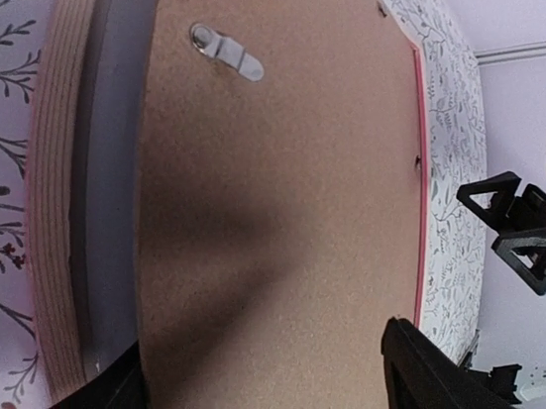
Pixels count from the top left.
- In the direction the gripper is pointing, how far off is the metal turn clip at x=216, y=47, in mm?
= 58
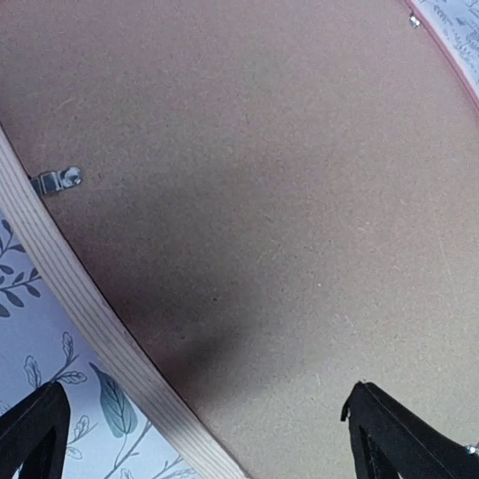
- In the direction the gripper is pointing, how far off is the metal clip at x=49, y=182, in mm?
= 60
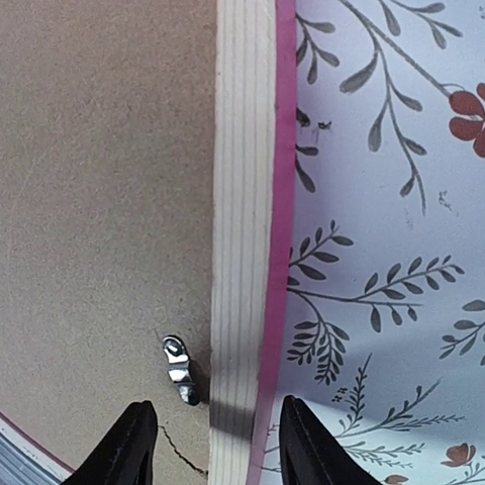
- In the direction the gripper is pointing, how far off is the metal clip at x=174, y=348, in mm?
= 23
